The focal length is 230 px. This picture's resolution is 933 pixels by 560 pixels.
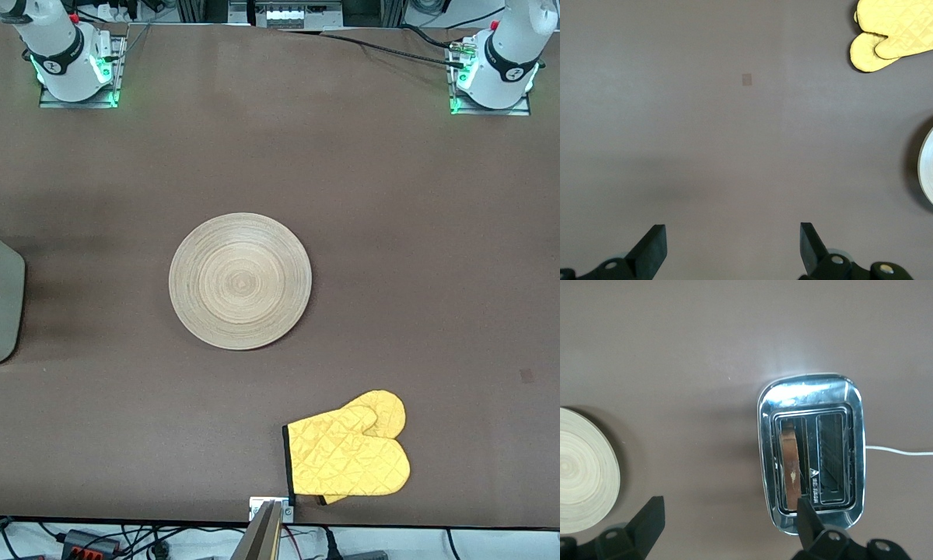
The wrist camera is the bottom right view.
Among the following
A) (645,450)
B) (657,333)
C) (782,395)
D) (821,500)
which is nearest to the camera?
(782,395)

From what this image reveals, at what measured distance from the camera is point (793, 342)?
19.07 inches

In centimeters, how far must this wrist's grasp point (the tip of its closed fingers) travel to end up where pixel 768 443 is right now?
17.9

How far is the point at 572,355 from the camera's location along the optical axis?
0.505 meters

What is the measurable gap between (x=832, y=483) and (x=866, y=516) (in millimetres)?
241

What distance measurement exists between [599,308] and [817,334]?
476mm

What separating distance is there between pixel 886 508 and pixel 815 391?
1.353 ft

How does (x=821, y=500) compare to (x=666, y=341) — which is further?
(x=666, y=341)

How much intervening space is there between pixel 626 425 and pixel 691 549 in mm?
350

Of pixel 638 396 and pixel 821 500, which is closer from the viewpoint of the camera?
pixel 821 500

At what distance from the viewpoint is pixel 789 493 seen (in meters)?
0.335

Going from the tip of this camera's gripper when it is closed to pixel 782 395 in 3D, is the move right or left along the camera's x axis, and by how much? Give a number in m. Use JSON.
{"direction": "right", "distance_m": 0.061}

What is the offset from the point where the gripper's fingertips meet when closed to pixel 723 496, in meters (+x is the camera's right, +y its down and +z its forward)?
(-0.049, 0.123, 0.383)

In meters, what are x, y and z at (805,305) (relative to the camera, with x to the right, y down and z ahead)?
(0.121, -0.243, 0.471)

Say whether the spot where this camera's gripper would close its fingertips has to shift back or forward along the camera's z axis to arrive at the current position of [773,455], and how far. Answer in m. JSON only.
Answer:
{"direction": "forward", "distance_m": 0.174}

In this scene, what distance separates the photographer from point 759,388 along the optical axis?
19.78 inches

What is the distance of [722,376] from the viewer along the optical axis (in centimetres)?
50.1

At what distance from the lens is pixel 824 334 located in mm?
479

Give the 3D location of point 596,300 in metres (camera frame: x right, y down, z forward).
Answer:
(-0.330, -0.260, 0.484)

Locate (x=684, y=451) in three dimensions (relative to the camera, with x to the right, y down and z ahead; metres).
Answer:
(-0.149, 0.071, 0.532)

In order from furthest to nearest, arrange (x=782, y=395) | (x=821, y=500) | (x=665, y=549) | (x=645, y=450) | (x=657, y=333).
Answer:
(x=665, y=549), (x=645, y=450), (x=657, y=333), (x=821, y=500), (x=782, y=395)

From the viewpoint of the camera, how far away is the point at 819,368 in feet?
1.611

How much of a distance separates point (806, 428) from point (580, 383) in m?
0.516

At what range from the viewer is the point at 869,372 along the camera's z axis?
0.488 metres

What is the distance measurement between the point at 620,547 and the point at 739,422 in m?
0.424

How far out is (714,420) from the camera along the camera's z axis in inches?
20.38

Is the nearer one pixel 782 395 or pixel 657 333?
pixel 782 395
